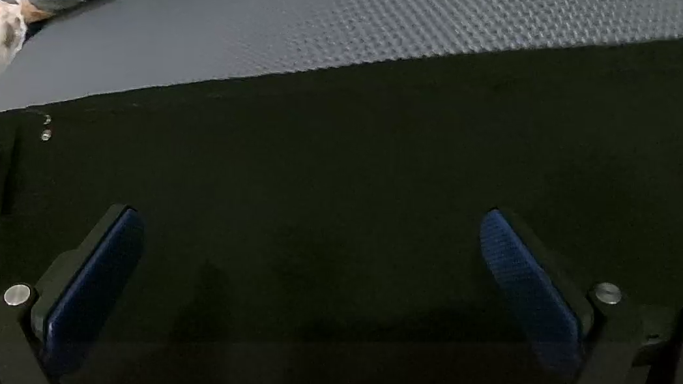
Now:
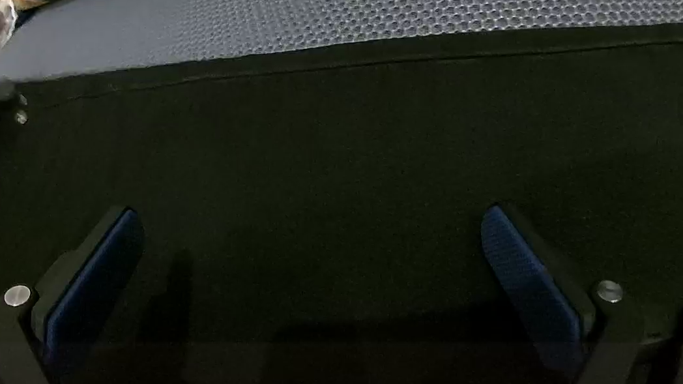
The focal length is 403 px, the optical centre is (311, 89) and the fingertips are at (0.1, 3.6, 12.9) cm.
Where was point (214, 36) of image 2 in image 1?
[227, 54]
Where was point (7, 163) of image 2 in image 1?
[33, 178]
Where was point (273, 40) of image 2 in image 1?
[286, 58]
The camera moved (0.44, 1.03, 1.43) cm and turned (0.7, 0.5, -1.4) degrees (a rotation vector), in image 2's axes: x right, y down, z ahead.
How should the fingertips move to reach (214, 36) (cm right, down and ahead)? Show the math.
Match in image 1: (227, 54)
Lens distortion: small
Corrected for the turn = (227, 54) rotated by (-0.7, -0.5, 1.4) degrees = (224, 57)
Shift in y = 57 - 36 = 21 px
Pixels from centre = 57 - 89 = -32 px
Depth = (focal length * move down - pixels from centre * move ahead) / shift = (403 * 1.03 - (-32) * 1.43) / 21 = (415.09 - (-45.76)) / 21 = 460.85 / 21 = 21.9 cm
Right of the camera = (x - centre x) * depth / focal length = (214 - 311) * 21.9 / 403 = -5.3 cm
Down from the camera = (y - centre y) * depth / focal length = (36 - 89) * 21.9 / 403 = -2.9 cm
From the fingertips = (right, down, depth) - fingertips = (-5.3, -2.9, 21.9) - (0.1, 3.6, 12.9) = (-5.4, -6.5, 9.0) cm
If I closed now, would that point be between the fingertips? no
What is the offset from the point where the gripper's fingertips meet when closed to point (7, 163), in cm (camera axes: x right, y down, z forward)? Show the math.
Match in image 1: (33, 178)
Lens distortion: too large to triangulate
Depth by eye ≈ 21.1 cm
Right of the camera ≈ -20.5 cm
Down from the camera ≈ 5.0 cm
From the fingertips = (right, down, depth) - fingertips = (-20.5, 5.0, 21.1) - (0.1, 3.6, 12.9) = (-20.6, 1.4, 8.2) cm
If I closed now, would that point be between the fingertips? no
